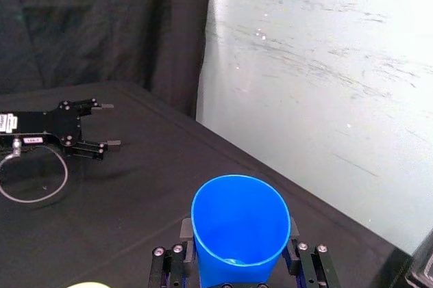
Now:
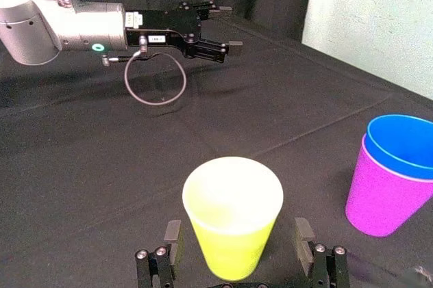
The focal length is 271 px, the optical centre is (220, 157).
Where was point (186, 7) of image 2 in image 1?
[67, 106]
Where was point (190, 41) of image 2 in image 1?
[68, 144]
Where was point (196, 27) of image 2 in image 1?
[75, 128]
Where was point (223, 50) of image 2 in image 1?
[101, 150]
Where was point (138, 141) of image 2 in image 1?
[8, 243]
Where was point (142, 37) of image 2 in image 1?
[16, 140]
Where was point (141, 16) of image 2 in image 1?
[16, 118]
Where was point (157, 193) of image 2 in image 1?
out of view
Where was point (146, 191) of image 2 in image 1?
out of view
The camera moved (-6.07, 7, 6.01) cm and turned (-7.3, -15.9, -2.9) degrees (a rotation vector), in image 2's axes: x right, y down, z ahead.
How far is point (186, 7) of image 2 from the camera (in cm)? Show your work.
In image 1: (67, 106)
Lens distortion: small
With the camera's turn undone = (67, 106) rotated by (7.3, 15.9, 2.9) degrees = (155, 71)
Parallax in y = 71 - 7 = 64 px
Pixels from centre = 71 - 157 = -86 px
Depth = (focal length * move down - pixels from centre * move ahead) / parallax = (271 * 7 - (-86) * 6.01) / 64 = (1897 - (-516.86)) / 64 = 2413.86 / 64 = 37.7 cm
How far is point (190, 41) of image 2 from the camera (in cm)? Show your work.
In image 1: (68, 144)
Lens distortion: small
With the camera's turn undone = (68, 144) rotated by (7.3, 15.9, 2.9) degrees = (156, 107)
Parallax in y = 107 - 41 = 66 px
Pixels from centre = 107 - 157 = -50 px
Depth = (focal length * move down - pixels from centre * move ahead) / parallax = (271 * 7 - (-50) * 6.01) / 66 = (1897 - (-300.5)) / 66 = 2197.5 / 66 = 33.3 cm
